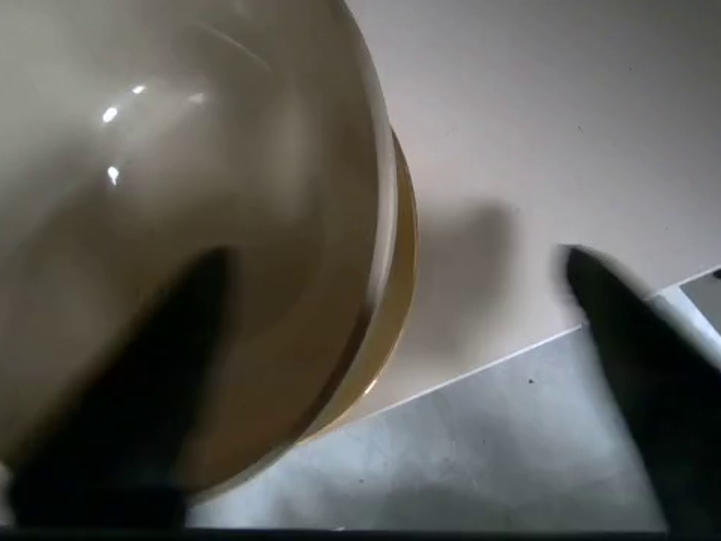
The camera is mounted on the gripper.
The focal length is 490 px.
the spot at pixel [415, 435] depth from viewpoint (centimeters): 59
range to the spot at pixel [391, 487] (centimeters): 60
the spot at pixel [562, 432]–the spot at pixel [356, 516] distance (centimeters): 27
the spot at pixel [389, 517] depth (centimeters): 61
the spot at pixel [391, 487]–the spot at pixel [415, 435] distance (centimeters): 7
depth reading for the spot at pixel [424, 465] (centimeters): 59
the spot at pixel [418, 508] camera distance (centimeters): 60
